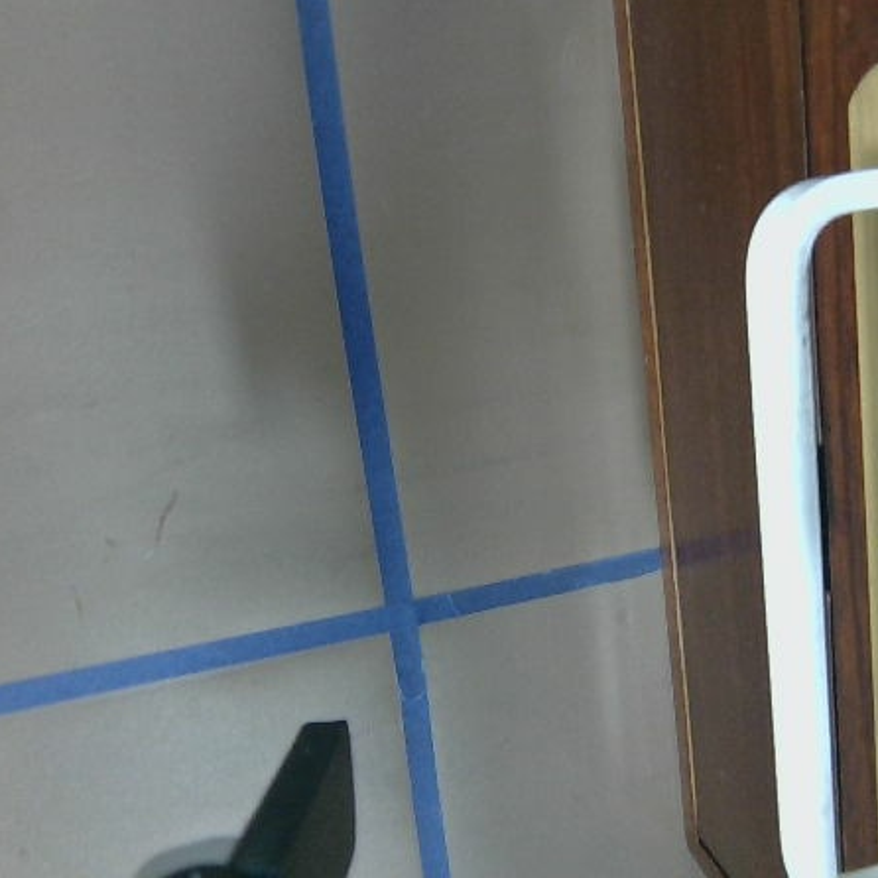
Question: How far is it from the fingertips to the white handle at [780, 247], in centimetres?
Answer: about 9.5 centimetres

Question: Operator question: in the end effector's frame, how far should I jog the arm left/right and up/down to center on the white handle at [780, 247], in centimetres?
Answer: right by 3.1 centimetres, up by 8.6 centimetres

